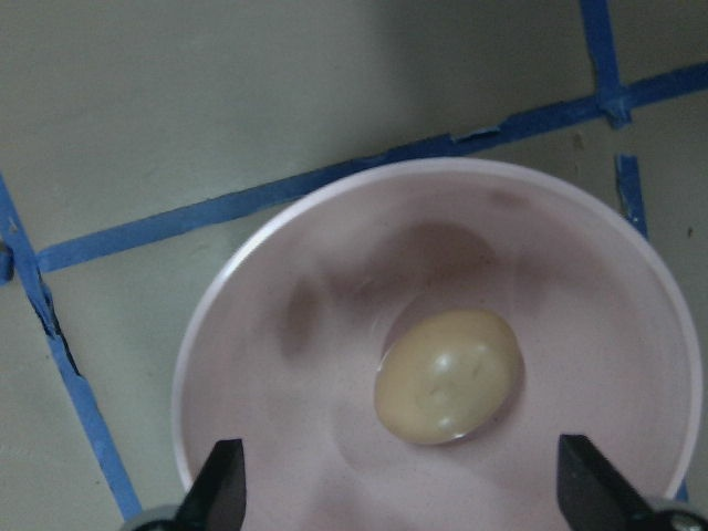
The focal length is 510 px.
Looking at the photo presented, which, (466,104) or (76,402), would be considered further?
(76,402)

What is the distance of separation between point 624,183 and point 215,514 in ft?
0.604

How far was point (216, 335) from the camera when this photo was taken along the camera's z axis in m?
0.149

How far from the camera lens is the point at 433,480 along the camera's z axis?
205mm

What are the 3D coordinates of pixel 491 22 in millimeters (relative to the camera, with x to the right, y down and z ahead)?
(49, -90, 188)

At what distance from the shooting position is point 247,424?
17.7 centimetres

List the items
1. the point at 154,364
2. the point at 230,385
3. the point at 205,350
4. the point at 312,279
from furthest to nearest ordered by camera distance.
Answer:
the point at 154,364, the point at 312,279, the point at 230,385, the point at 205,350

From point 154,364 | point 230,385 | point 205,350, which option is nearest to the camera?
point 205,350

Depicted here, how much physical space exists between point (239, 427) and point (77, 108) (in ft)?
0.432

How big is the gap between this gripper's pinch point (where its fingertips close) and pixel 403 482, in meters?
0.053

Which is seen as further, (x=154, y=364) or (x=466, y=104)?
(x=154, y=364)

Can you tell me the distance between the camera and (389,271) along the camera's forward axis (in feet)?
0.649

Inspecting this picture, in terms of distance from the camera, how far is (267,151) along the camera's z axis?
0.196 metres

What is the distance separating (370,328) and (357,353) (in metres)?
0.011

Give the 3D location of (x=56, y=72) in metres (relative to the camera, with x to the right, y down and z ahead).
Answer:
(-0.111, -0.072, 0.189)

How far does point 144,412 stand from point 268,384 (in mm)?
68

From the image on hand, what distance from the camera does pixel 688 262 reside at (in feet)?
0.684

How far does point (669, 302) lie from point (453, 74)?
10.8 centimetres

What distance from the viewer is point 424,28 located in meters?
0.188

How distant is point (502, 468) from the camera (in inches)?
7.85

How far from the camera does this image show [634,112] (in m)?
0.195

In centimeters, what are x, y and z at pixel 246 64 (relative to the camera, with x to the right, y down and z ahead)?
(-4.1, -7.5, 18.9)

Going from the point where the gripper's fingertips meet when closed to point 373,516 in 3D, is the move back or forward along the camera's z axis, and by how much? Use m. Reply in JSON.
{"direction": "forward", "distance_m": 0.031}

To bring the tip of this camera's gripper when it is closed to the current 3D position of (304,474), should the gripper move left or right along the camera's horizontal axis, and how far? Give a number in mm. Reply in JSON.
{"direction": "left", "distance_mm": 32}

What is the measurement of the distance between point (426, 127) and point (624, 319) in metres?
0.096

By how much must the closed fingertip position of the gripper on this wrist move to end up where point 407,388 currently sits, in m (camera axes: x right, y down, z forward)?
(0.005, -0.015, 0.017)

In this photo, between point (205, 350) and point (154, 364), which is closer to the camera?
point (205, 350)
